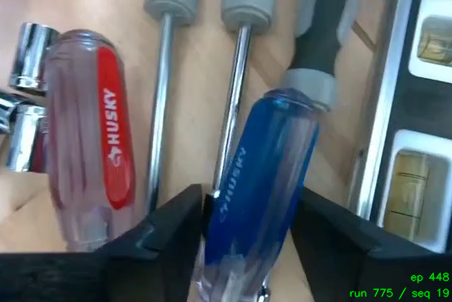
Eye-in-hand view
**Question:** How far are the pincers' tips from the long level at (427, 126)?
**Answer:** approx. 2.4 inches

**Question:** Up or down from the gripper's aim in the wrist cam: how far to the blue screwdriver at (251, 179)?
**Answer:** up: 0.8 inches

